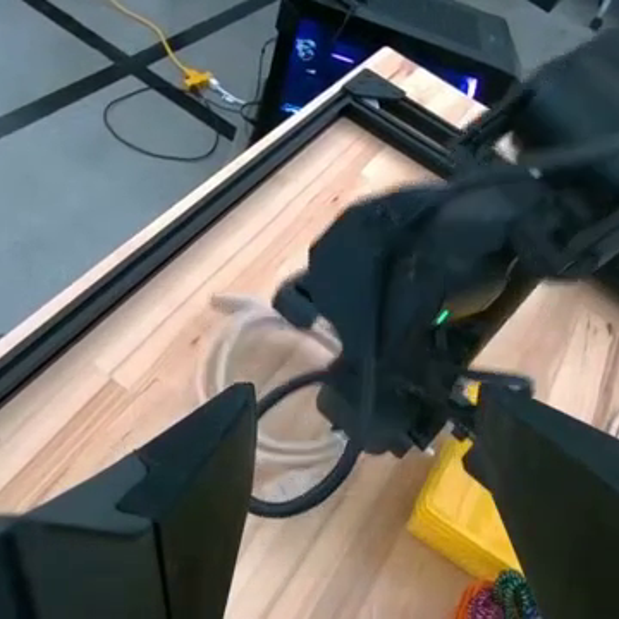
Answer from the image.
From what the wrist cam shows, up or down to be dead-on the yellow basket at (456, 525)? Answer in a sentence. Answer: In the camera picture, the vertical way to aim at the yellow basket at (456, 525) is down.
How far is the yellow basket at (456, 525) laterally from where the fingertips are, in centimetres? No need to be exact. Answer in a sentence. Answer: The horizontal offset in the image from the tool tip to the yellow basket at (456, 525) is 8 cm to the right.
What's the forward offset of the yellow basket at (456, 525) from the fingertips along the tool axis, in centimetres? No need to be exact. Answer in a sentence. Answer: Along the tool axis, the yellow basket at (456, 525) sits beyond the tool tip by 20 cm.
